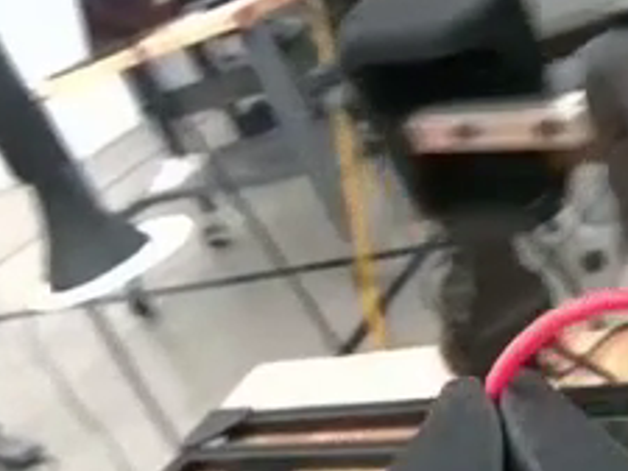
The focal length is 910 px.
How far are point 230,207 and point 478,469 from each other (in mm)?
4441

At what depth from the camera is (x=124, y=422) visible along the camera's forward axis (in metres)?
3.091

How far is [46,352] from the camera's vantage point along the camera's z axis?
401.7 cm

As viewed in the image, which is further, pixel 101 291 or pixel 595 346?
pixel 101 291

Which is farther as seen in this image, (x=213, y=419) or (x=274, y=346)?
(x=274, y=346)

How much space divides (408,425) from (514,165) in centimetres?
63.6

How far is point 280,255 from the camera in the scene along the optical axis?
3832mm

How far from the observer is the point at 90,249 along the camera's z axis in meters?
2.209

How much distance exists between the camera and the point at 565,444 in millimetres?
81

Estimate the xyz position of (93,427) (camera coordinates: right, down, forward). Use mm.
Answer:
(-740, 657, 3151)

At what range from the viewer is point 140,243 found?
2216 mm

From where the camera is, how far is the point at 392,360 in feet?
3.082

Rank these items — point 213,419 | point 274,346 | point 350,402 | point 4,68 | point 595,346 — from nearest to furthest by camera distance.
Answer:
point 595,346
point 350,402
point 213,419
point 4,68
point 274,346

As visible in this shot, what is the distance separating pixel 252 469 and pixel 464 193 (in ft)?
2.267

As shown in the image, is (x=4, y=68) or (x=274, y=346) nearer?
(x=4, y=68)

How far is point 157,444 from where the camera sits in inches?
111.98

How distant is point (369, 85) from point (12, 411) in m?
3.658

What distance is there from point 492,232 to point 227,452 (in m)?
0.724

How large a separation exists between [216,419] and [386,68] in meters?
0.809

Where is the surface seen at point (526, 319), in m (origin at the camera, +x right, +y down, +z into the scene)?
(0.154, 0.061, 0.640)

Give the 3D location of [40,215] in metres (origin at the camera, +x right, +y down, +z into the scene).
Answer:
(-0.640, -0.044, 2.224)

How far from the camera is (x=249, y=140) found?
4.004 metres

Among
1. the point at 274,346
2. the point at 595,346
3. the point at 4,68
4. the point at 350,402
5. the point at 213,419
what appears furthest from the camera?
the point at 274,346
